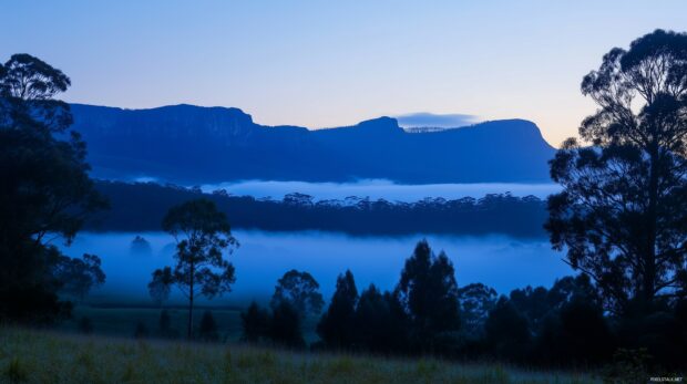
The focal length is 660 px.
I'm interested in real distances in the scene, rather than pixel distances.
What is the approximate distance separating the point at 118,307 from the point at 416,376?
2910 inches

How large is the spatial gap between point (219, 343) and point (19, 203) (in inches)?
568

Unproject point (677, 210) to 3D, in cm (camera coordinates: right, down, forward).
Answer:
(1292, 73, 2564)

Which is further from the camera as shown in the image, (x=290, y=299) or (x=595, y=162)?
(x=290, y=299)

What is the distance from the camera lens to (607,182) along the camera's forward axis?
90.6 feet

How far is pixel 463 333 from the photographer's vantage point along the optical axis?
1457 inches

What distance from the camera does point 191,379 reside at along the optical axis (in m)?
10.9

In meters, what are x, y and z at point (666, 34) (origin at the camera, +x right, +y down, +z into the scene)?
(13.20, -6.43, 27.09)

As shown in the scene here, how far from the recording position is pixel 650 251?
26062mm

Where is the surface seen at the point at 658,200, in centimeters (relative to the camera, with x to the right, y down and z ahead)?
(1245, 35, 2619)

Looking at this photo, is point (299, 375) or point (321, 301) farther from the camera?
point (321, 301)

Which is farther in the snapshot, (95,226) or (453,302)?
(453,302)

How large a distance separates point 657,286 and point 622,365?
755 inches

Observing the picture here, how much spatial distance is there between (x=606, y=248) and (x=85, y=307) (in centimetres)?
6256

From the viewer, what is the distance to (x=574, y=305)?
22.4 meters

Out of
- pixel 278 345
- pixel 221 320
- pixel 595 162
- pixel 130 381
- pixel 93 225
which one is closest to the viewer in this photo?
pixel 130 381

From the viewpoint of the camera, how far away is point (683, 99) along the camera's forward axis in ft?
86.8

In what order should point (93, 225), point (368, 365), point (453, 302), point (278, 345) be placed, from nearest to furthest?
point (368, 365) < point (278, 345) < point (93, 225) < point (453, 302)

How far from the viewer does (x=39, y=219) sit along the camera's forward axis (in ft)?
101

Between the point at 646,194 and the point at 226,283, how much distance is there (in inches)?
949

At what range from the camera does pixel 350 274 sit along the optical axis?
182ft

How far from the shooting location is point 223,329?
6175 cm

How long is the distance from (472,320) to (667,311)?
42586 mm
